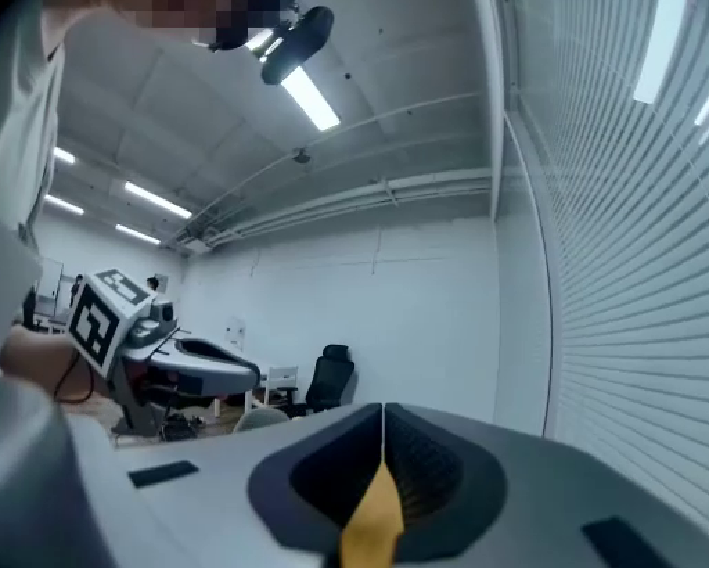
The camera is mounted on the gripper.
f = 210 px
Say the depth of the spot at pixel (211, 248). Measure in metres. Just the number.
4.638

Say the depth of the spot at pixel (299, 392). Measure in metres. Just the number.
2.472

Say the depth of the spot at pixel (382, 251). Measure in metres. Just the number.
2.500

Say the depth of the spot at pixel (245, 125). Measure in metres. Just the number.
2.418

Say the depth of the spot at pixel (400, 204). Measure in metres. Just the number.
2.601

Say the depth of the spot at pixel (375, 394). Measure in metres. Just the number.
2.000

